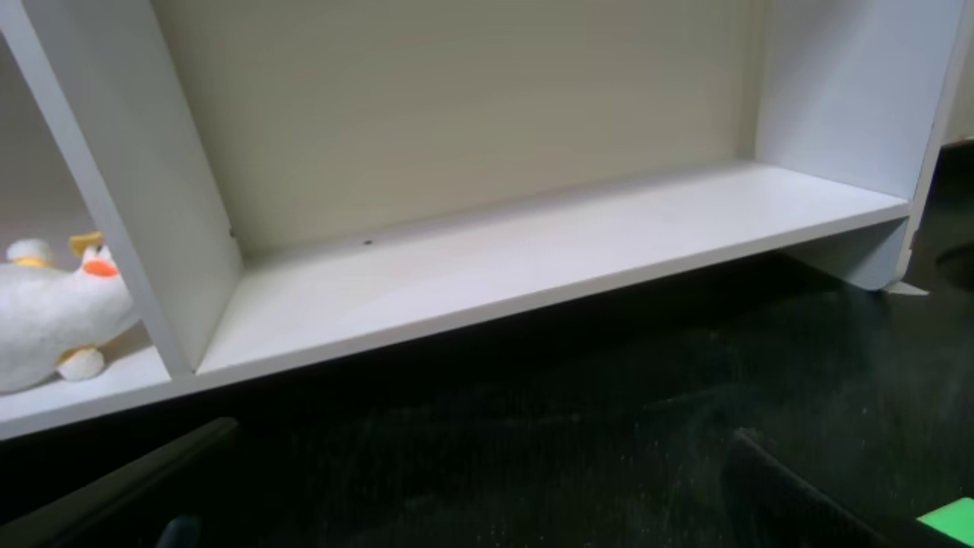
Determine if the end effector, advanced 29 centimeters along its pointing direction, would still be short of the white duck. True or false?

false

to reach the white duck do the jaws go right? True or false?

false

